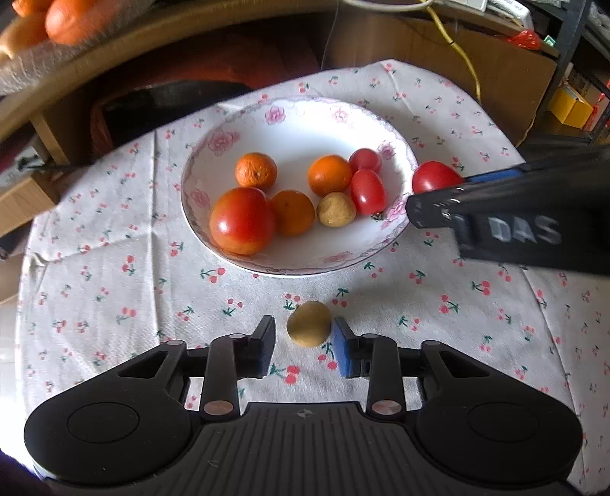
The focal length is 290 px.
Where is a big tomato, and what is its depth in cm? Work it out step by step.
Position in the image: (241, 221)
Edge pixels: (242, 186), (242, 256)
Size in pixels = 256 - 186 = 70 px
Actual size ~ 4.3 cm
Depth = focal length * actual size / size in pixels = 290 * 4.3 / 70 = 17.8 cm
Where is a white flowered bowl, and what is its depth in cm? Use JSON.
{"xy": [289, 270], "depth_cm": 17.2}
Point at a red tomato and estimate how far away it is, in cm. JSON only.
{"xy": [437, 177], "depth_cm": 13.5}
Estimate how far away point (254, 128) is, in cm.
24.7
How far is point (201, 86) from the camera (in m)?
0.314
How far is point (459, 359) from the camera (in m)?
0.080
